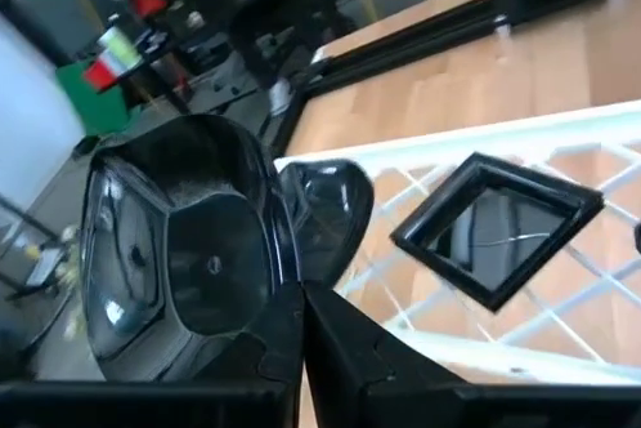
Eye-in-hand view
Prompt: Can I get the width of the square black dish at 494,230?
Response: 6.4 cm

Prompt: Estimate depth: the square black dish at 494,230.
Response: 18.9 cm

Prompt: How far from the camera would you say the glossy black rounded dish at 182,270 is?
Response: 14.7 cm

